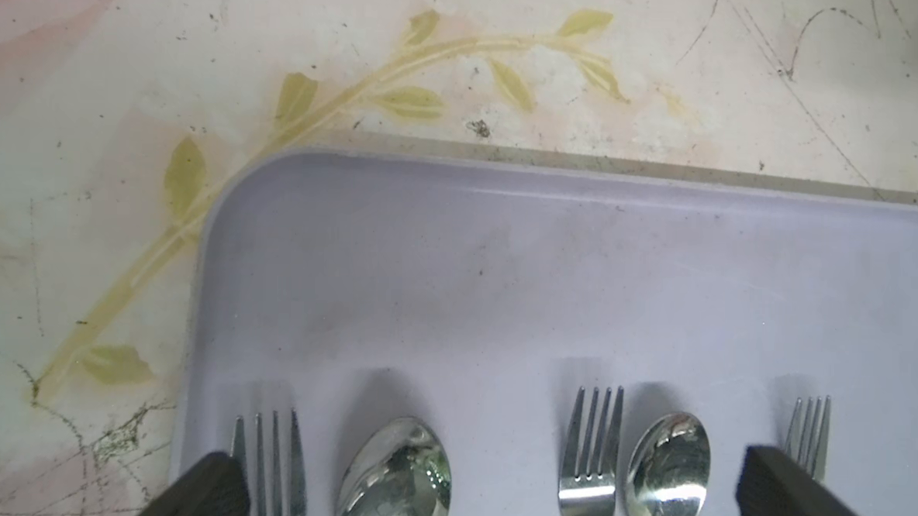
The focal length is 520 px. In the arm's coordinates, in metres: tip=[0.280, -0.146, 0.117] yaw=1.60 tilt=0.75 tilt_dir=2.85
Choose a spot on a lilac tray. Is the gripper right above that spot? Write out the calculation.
Lilac tray: at (442, 290)
Where the gripper would land: (415, 400)
Error right in the image ≈ 0.008 m
Error up in the image ≈ 0.037 m
Image right, in the arm's axes = (cos(yaw), sin(yaw)) = (cos(1.60), sin(1.60)) = (-0.029, 1.000)
Image up, in the arm's axes = (-sin(yaw), cos(yaw)) = (-1.000, -0.029)
Move = error right * image right + error up * image up = 0.008 * (-0.029, 1.000) + 0.037 * (-1.000, -0.029) = (-0.037, 0.007) m
Target = tip + move = (0.280, -0.146) + (-0.037, 0.007) = (0.243, -0.139) m
Distance to move = sqrt((-0.037)^2 + 0.007^2) = 0.038 m
Lined up (within 0.02 m)? 0.038 >= 0.02, so no
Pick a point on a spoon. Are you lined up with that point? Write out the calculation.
Spoon: at (395, 484)
Where the gripper would land: (415, 400)
Error right in the image ≈ -0.009 m
Error up in the image ≈ -0.021 m
Image right, in the arm's axes = (cos(yaw), sin(yaw)) = (cos(1.60), sin(1.60)) = (-0.029, 1.000)
Image up, in the arm's axes = (-sin(yaw), cos(yaw)) = (-1.000, -0.029)
Move = error right * image right + error up * image up = -0.009 * (-0.029, 1.000) + (-0.021) * (-1.000, -0.029) = (0.021, -0.008) m
Target = tip + move = (0.280, -0.146) + (0.021, -0.008) = (0.301, -0.154) m
Distance to move = sqrt(0.021^2 + (-0.008)^2) = 0.022 m
Lined up (within 0.02 m)? 0.022 >= 0.02, so no
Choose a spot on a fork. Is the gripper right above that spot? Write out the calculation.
Fork: at (587, 469)
Where the gripper would land: (415, 400)
Error right in the image ≈ 0.067 m
Error up in the image ≈ -0.026 m
Image right, in the arm's axes = (cos(yaw), sin(yaw)) = (cos(1.60), sin(1.60)) = (-0.029, 1.000)
Image up, in the arm's axes = (-sin(yaw), cos(yaw)) = (-1.000, -0.029)
Move = error right * image right + error up * image up = 0.067 * (-0.029, 1.000) + (-0.026) * (-1.000, -0.029) = (0.024, 0.068) m
Target = tip + move = (0.280, -0.146) + (0.024, 0.068) = (0.304, -0.078) m
Distance to move = sqrt(0.024^2 + 0.068^2) = 0.072 m
Lined up (within 0.02 m)? 0.072 >= 0.02, so no
